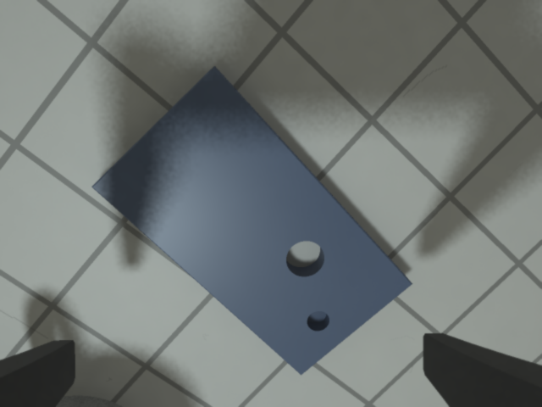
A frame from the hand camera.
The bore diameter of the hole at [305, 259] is 1.5 cm.
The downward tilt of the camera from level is 73 deg.
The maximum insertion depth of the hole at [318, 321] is 0.6 cm.
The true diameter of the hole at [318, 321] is 1.0 cm.
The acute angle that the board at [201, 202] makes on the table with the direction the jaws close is 47 deg.
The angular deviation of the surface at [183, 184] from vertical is 90 deg.
